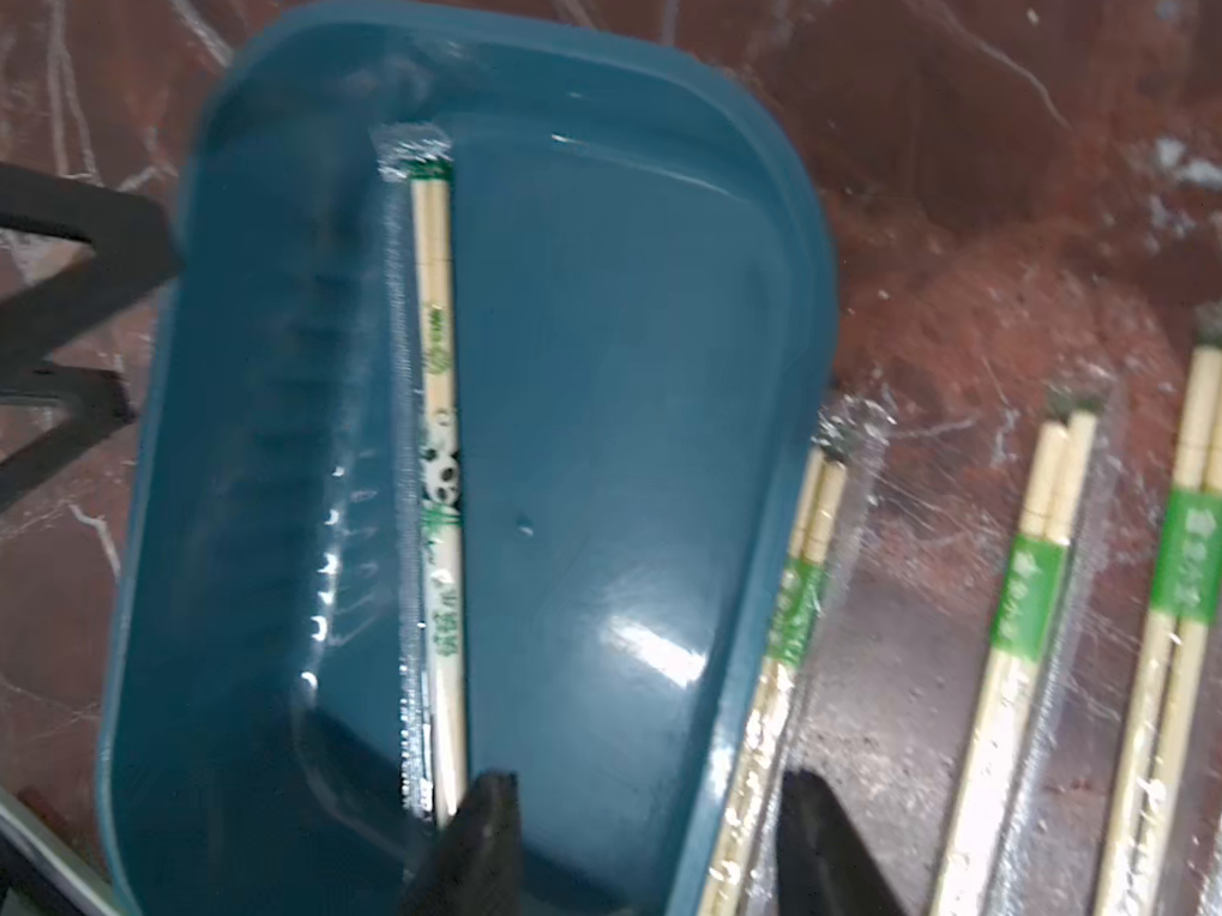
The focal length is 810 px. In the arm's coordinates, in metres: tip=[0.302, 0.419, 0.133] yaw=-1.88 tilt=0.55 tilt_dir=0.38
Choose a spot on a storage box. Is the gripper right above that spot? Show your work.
Storage box: pixel (609, 427)
Spot straight below the gripper: (770, 615)
Offset right in the picture ≈ -0.061 m
Offset up in the picture ≈ 0.021 m
Picture right, in the arm's axes = (cos(yaw), sin(yaw)) = (cos(-1.88), sin(-1.88)) = (-0.304, -0.953)
Picture up, in the arm's axes = (-sin(yaw), cos(yaw)) = (0.953, -0.304)
Move = offset right × picture right + offset up × picture up = -0.061 × (-0.304, -0.953) + 0.021 × (0.953, -0.304) = (0.039, 0.052) m
New position = tip + move = (0.302, 0.419) + (0.039, 0.052) = (0.341, 0.471) m
Distance to move = √(0.039² + 0.052²) = 0.065 m
Lined up (within 0.02 m)? 0.065 ≥ 0.02, so no
